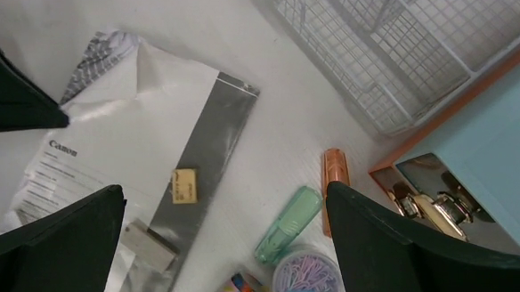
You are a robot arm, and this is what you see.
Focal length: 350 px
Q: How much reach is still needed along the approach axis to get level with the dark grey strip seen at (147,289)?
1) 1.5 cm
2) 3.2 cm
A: 2
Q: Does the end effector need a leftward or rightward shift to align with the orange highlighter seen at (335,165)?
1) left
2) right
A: 2
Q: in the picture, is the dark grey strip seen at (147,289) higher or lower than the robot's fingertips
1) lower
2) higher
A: 1
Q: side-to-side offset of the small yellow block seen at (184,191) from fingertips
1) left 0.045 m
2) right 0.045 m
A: 1
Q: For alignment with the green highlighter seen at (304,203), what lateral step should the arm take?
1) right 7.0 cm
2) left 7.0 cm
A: 1
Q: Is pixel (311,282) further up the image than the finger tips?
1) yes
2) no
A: 2
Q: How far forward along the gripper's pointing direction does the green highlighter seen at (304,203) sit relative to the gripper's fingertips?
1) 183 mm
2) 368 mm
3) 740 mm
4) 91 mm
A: 4
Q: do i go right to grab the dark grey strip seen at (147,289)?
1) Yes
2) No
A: 2
